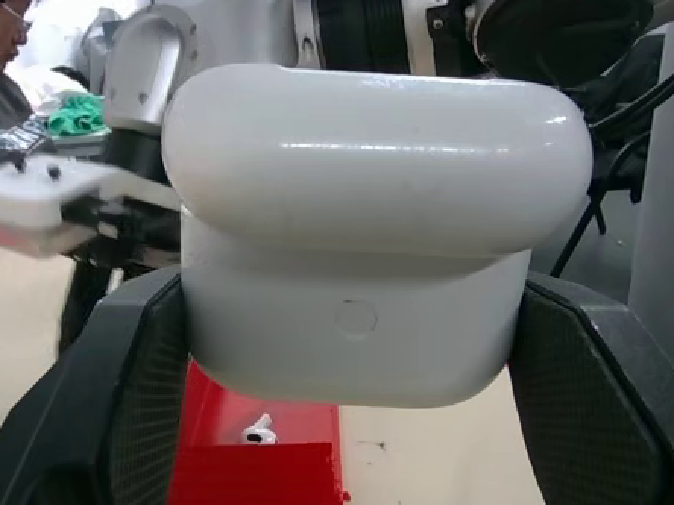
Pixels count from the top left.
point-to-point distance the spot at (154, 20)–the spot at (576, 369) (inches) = 9.3
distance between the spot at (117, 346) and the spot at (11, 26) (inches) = 39.2
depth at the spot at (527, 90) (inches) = 3.3
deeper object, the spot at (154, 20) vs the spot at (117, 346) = spot at (154, 20)
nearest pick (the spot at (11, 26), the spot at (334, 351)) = spot at (334, 351)
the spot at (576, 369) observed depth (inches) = 3.0
